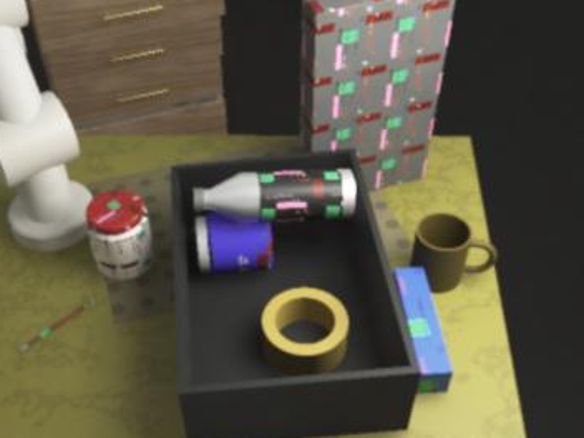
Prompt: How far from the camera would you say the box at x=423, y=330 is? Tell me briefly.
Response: 93.7 centimeters or so.

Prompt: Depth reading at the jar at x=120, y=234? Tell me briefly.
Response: Depth: 99.2 centimeters.

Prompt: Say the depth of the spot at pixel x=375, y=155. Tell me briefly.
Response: Estimated at 113.7 centimeters.

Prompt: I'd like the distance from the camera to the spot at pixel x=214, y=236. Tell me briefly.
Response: It's about 99.9 centimeters away.

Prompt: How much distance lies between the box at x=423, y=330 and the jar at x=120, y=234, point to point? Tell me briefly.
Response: It's about 41.5 centimeters.

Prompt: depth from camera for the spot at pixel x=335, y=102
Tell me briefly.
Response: That's 104.4 centimeters.

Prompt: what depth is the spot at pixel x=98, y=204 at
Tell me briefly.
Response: 101.3 centimeters from the camera.

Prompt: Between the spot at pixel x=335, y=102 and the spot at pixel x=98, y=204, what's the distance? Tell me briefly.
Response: Around 35.4 centimeters, point to point.

